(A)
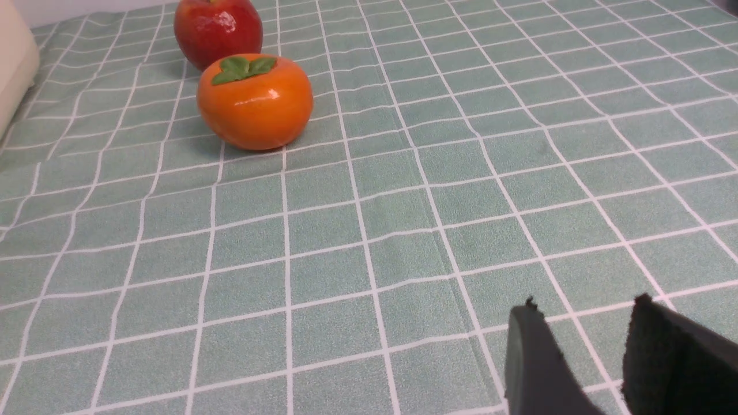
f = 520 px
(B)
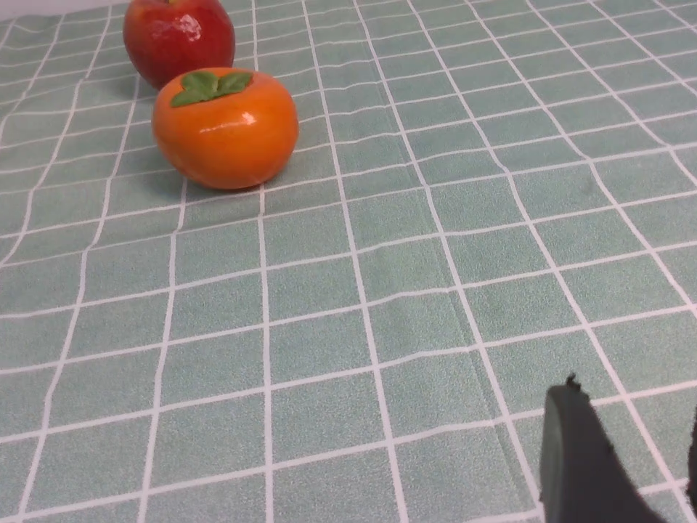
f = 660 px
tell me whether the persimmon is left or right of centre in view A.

left

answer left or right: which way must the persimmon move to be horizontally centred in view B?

right

